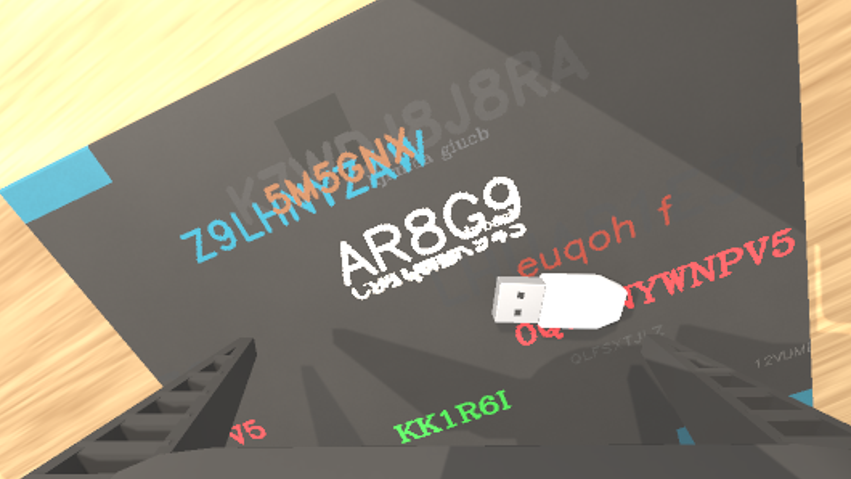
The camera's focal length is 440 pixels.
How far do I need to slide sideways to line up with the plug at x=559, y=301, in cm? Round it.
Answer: Right by 3 cm
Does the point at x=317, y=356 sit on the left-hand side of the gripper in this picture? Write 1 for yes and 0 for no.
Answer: 1
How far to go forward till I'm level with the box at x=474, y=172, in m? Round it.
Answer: Around 0.02 m
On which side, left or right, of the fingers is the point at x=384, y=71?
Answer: Left
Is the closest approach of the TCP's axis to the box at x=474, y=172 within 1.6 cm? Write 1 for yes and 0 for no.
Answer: 0
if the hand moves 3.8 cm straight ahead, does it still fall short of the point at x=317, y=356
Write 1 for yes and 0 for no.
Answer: 0
